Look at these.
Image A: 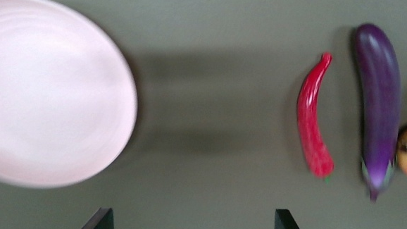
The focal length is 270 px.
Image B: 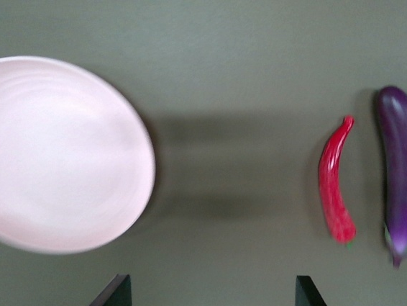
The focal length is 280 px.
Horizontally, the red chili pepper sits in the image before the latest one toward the right.
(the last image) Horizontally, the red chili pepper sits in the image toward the right.
